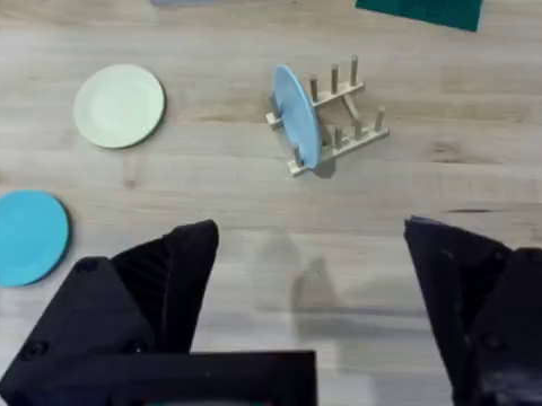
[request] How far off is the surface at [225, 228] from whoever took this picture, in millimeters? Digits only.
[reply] 493
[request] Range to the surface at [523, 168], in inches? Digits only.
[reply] 18.1
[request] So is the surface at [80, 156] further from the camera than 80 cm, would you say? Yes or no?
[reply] No
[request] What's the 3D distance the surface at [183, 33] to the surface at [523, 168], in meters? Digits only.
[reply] 0.464
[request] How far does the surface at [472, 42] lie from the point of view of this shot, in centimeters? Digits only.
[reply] 50.5
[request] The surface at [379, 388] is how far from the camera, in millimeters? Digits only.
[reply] 432
